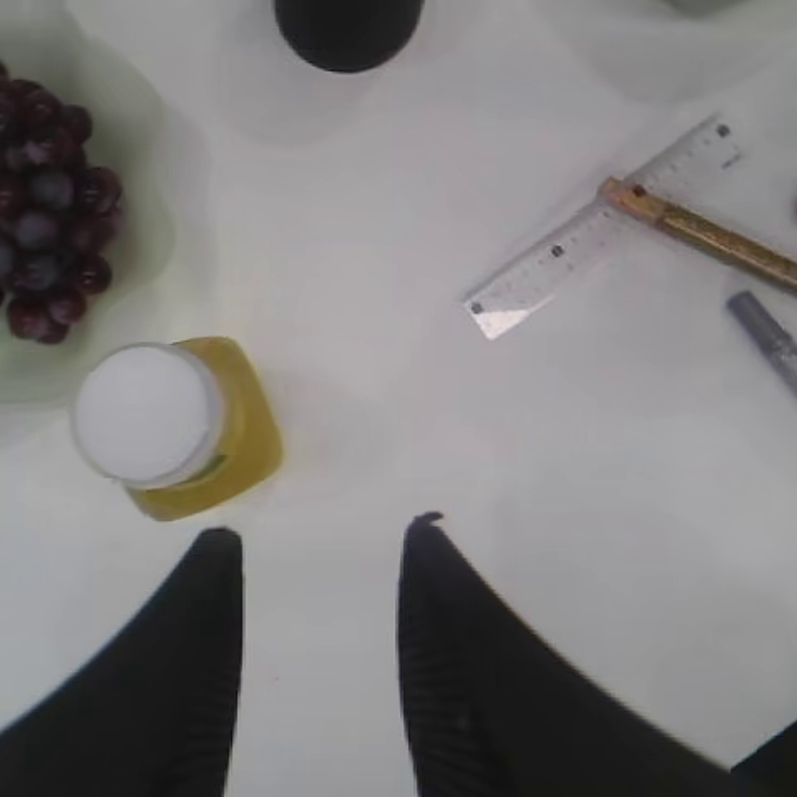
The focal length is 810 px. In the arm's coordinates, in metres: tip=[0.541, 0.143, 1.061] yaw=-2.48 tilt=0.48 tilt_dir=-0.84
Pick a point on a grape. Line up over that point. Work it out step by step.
Grape: pixel (48, 186)
Where the gripper would land: (331, 498)
Gap right in the image ≈ -0.125 m
Gap up in the image ≈ 0.138 m
Image right, in the arm's axes = (cos(yaw), sin(yaw)) = (cos(-2.48), sin(-2.48)) = (-0.789, -0.614)
Image up, in the arm's axes = (-sin(yaw), cos(yaw)) = (0.614, -0.789)
Move = gap right × image right + gap up × image up = -0.125 × (-0.789, -0.614) + 0.138 × (0.614, -0.789) = (0.183, -0.032) m
Target = tip + move = (0.541, 0.143) + (0.183, -0.032) = (0.724, 0.111) m
Length of the move = √(0.183² + (-0.032)²) = 0.186 m
Lined up before moving (within 0.02 m)? 0.186 ≥ 0.02, so no
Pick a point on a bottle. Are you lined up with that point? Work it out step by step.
Bottle: pixel (341, 34)
Where the gripper would land: (331, 498)
Gap right in the image ≈ 0.003 m
Gap up in the image ≈ 0.230 m
Image right, in the arm's axes = (cos(yaw), sin(yaw)) = (cos(-2.48), sin(-2.48)) = (-0.789, -0.614)
Image up, in the arm's axes = (-sin(yaw), cos(yaw)) = (0.614, -0.789)
Move = gap right × image right + gap up × image up = 0.003 × (-0.789, -0.614) + 0.230 × (0.614, -0.789) = (0.139, -0.183) m
Target = tip + move = (0.541, 0.143) + (0.139, -0.183) = (0.680, -0.040) m
Length of the move = √(0.139² + (-0.183)²) = 0.230 m
Lined up (within 0.02 m)? 0.230 ≥ 0.02, so no
